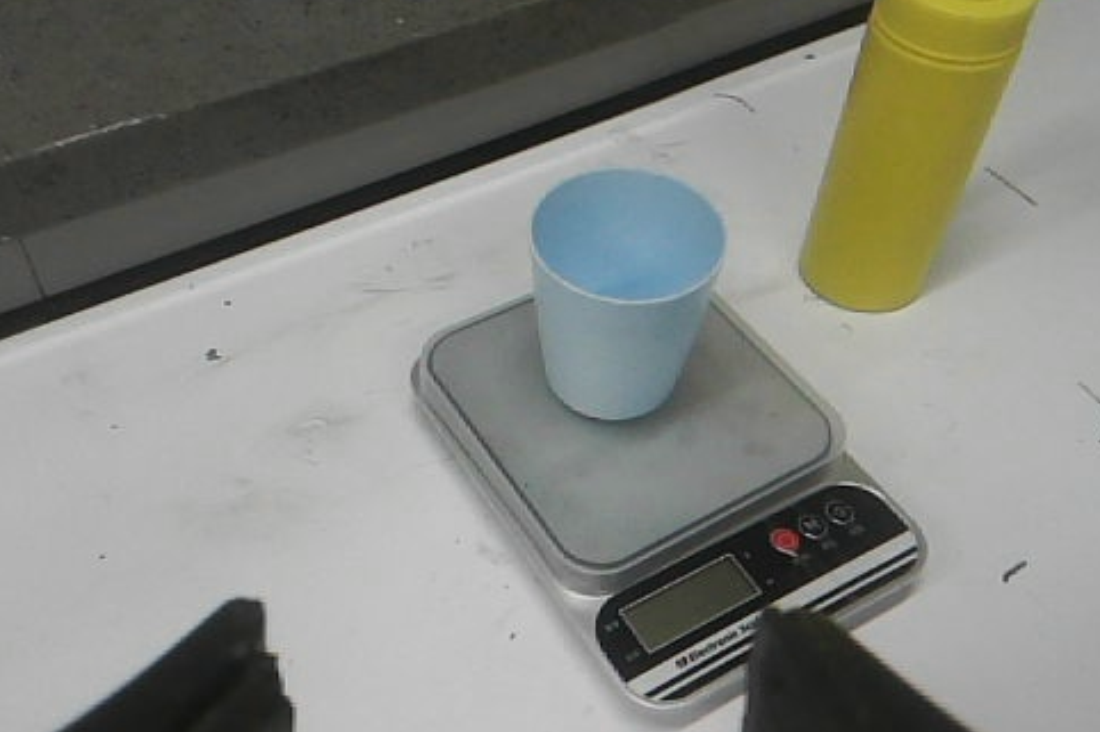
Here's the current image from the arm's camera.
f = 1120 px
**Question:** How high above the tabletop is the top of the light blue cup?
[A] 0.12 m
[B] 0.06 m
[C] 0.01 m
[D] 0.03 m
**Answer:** [A]

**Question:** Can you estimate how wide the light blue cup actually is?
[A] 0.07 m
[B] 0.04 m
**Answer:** [A]

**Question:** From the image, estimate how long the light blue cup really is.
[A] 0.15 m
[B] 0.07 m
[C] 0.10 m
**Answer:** [C]

